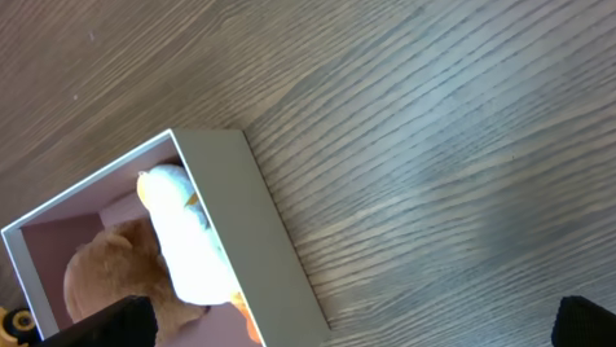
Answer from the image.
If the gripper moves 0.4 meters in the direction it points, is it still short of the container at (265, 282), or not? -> No.
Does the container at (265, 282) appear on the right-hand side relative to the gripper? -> No.
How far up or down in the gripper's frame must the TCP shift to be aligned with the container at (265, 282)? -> 0.131 meters down.
